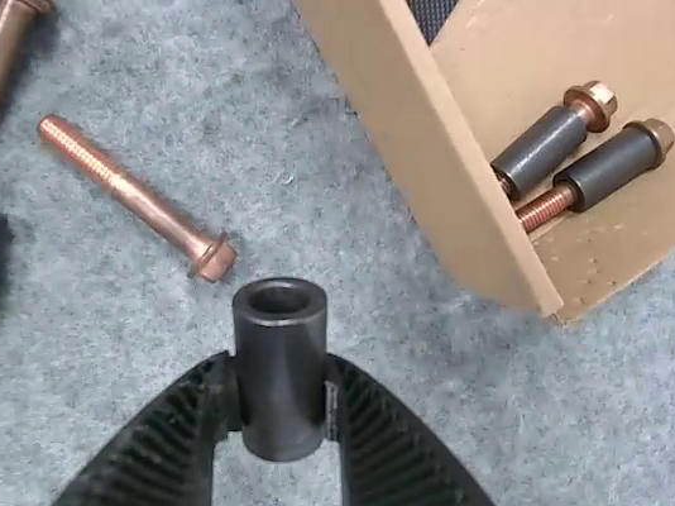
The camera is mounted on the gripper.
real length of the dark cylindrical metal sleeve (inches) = 1.6
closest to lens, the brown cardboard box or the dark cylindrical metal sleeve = dark cylindrical metal sleeve
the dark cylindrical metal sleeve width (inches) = 0.8
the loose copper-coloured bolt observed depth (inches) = 7.5
